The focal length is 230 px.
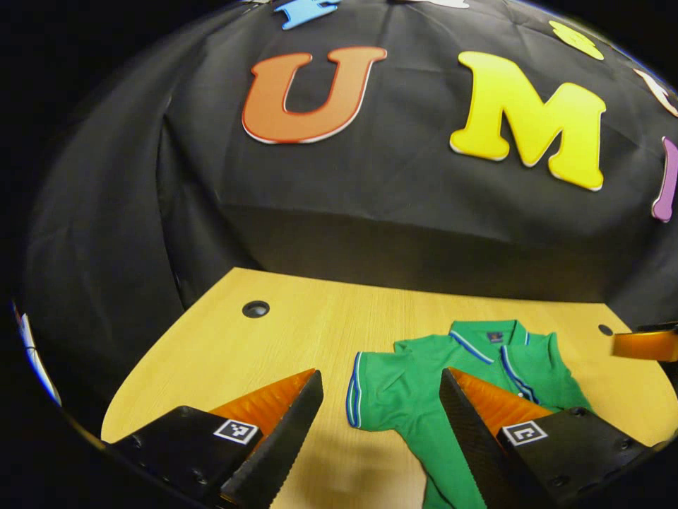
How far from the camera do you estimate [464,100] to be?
24.4 cm

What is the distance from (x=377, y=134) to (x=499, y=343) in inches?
17.29

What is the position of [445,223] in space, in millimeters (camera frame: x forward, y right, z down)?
(357, 184, -63)

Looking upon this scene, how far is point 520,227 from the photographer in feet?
1.053

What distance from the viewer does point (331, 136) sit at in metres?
0.329

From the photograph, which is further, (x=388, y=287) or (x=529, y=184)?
(x=388, y=287)

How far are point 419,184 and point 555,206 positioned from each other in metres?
0.288

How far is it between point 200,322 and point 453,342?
1.364 ft

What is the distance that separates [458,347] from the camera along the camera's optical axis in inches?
11.15

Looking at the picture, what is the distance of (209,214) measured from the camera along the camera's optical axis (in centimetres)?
45.5

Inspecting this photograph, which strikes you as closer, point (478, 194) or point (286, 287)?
point (478, 194)

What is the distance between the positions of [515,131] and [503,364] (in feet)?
1.436

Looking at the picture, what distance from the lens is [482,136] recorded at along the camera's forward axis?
0.267 meters

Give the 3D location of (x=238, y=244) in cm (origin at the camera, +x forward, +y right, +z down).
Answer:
(47.8, -23.0, -2.5)

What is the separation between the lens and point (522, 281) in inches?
14.64

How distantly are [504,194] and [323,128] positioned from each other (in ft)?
1.109

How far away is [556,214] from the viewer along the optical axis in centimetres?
28.2

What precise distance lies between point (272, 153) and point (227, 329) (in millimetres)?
343

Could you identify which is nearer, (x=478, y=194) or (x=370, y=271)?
(x=478, y=194)

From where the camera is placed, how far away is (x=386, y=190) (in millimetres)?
355

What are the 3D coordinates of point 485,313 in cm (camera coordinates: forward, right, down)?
(35.9, 28.1, 13.3)
